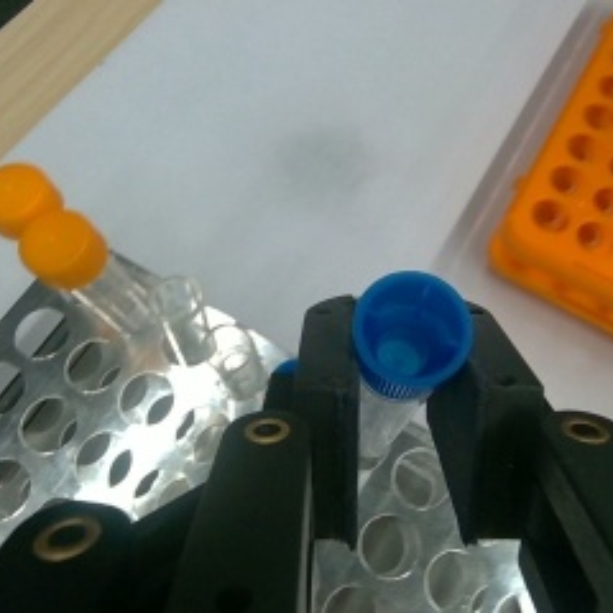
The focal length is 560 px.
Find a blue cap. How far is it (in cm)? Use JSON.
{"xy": [412, 317], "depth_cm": 10.1}
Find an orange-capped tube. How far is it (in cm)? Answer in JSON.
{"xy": [16, 195], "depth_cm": 15.4}
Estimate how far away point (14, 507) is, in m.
0.175
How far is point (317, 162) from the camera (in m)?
0.316
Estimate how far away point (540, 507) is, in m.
0.074
